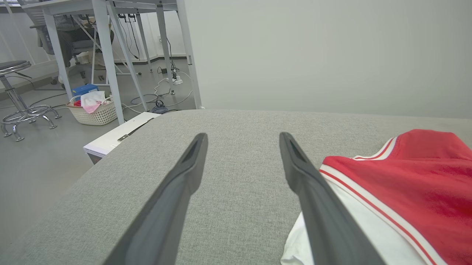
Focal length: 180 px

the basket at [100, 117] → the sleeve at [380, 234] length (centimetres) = 142.8
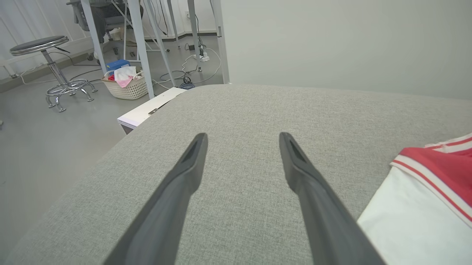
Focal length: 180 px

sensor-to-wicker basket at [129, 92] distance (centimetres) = 119.7
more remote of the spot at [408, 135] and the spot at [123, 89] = spot at [123, 89]
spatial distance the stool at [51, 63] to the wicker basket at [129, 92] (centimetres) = 57.1
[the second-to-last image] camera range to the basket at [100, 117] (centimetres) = 115.1
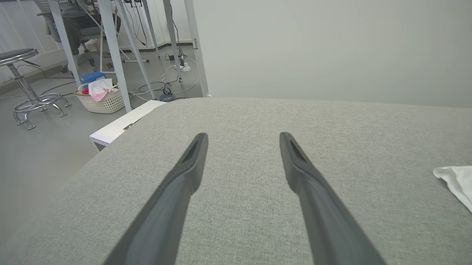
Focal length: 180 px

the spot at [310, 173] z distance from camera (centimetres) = 7.5
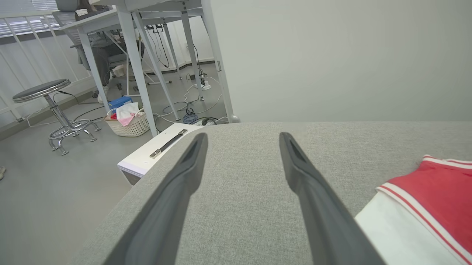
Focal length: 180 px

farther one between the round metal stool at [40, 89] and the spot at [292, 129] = round metal stool at [40, 89]
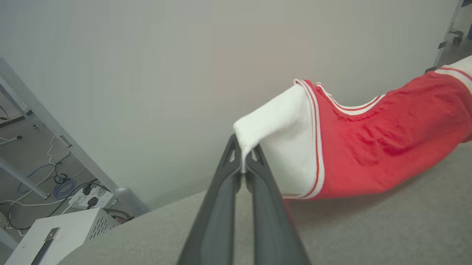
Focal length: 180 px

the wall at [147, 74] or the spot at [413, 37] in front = wall at [147, 74]
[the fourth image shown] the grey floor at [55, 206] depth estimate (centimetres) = 80.7
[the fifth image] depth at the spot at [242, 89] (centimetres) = 44.4
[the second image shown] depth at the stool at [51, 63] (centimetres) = 115.6
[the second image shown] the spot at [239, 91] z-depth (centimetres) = 42.3
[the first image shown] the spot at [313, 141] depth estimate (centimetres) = 32.3
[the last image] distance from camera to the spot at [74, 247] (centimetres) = 47.9
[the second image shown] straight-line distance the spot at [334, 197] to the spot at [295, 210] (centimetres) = 13.4
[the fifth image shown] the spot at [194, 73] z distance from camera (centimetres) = 39.4
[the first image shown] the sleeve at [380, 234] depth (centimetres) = 18.4
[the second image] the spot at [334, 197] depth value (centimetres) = 6.5
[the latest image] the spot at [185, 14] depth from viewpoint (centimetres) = 33.2
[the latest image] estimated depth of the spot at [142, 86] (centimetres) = 38.1
